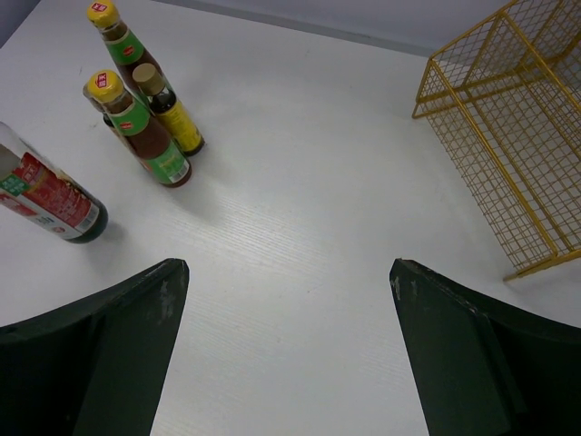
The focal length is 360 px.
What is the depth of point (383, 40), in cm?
59.3
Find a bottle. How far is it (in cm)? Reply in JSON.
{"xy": [37, 191], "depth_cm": 35.8}
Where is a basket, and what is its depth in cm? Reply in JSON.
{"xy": [499, 94], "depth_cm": 51.2}
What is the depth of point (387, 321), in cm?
41.6
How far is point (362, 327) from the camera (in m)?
0.416
